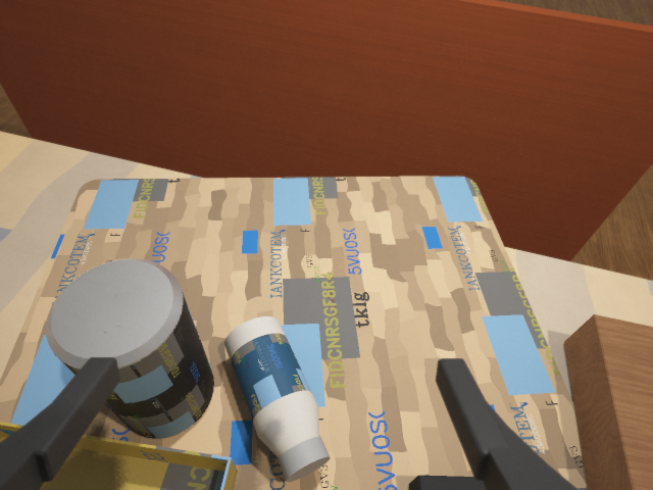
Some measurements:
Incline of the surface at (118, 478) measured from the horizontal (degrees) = 0°
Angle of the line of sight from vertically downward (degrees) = 39°
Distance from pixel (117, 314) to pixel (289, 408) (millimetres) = 118mm
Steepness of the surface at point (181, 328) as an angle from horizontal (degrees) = 89°
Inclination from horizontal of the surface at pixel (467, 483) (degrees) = 1°
